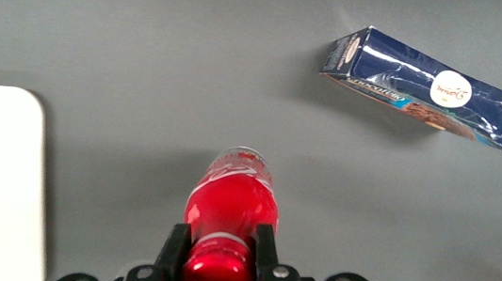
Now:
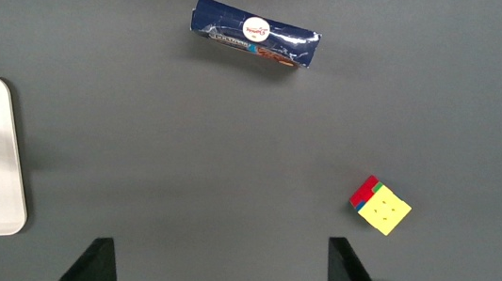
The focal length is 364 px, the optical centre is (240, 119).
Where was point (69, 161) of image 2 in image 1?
[111, 213]
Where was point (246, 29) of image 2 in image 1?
[436, 88]
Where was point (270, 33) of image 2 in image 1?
[471, 98]
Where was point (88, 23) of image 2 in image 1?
[163, 34]
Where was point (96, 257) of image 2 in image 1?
on the gripper
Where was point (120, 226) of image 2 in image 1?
out of view
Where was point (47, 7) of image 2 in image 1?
[110, 4]
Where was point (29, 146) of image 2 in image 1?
[60, 187]
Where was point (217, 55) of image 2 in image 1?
[334, 99]
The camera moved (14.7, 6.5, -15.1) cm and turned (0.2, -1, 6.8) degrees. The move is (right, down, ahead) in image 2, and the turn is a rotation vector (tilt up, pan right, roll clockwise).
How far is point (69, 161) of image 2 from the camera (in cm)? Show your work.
Same point in image 1: (111, 213)
Lens distortion: small
Corrected for the turn = (111, 213) rotated by (-0.2, 1, -6.8) degrees = (130, 228)
Parallax in y = 228 - 161 = 67 px
Pixels from centre = 228 - 119 = 109 px
Depth = (focal length * move down - pixels from centre * move ahead) / parallax = (364 * 6.5 - 109 * (-15.1)) / 67 = (2366 - (-1645.9)) / 67 = 4011.9 / 67 = 59.9 cm
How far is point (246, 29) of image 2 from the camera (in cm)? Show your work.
Same point in image 1: (436, 88)
Lens distortion: small
Corrected for the turn = (436, 88) rotated by (-0.2, 1, -6.8) degrees = (439, 65)
Parallax in x = 439 - 246 = 193 px
Pixels from centre = 439 - 240 = 199 px
Depth = (focal length * move right - pixels from centre * move ahead) / parallax = (364 * 14.7 - 199 * (-15.1)) / 193 = (5350.8 - (-3004.9)) / 193 = 8355.7 / 193 = 43.3 cm
